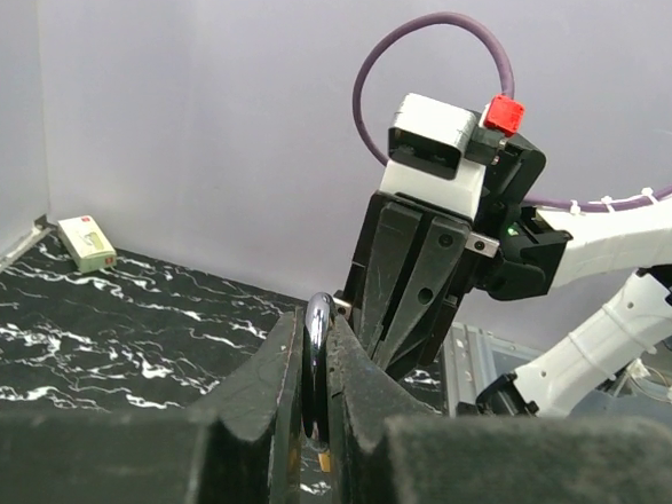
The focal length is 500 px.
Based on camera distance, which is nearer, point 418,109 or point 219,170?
point 418,109

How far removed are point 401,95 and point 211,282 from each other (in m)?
0.433

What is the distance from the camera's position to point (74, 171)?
83.5 centimetres

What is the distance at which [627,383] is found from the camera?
0.902 meters

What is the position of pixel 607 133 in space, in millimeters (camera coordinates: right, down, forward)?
(378, -165, 699)

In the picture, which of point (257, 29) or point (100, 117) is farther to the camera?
point (100, 117)

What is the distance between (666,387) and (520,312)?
0.322 m

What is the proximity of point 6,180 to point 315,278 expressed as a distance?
0.518 metres

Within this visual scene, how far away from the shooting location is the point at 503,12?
0.636 metres

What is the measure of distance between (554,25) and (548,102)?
97 mm

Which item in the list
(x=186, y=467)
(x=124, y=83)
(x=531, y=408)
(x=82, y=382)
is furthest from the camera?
(x=124, y=83)

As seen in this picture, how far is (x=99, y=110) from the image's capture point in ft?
2.531

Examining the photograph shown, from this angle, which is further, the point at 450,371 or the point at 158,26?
the point at 450,371

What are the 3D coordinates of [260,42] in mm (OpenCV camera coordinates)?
(-105, -290, 689)

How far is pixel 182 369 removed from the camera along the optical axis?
0.679 metres

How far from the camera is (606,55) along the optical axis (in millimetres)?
649

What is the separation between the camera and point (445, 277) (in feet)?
0.913

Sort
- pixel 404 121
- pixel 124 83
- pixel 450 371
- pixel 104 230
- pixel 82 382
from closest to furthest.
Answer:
1. pixel 404 121
2. pixel 82 382
3. pixel 124 83
4. pixel 450 371
5. pixel 104 230

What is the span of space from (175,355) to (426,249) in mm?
521

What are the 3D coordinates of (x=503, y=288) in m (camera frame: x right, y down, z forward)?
(0.129, 0.028, 0.387)

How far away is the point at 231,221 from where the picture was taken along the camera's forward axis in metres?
0.845

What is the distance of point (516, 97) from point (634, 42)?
0.150 meters

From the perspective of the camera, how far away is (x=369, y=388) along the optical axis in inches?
3.46
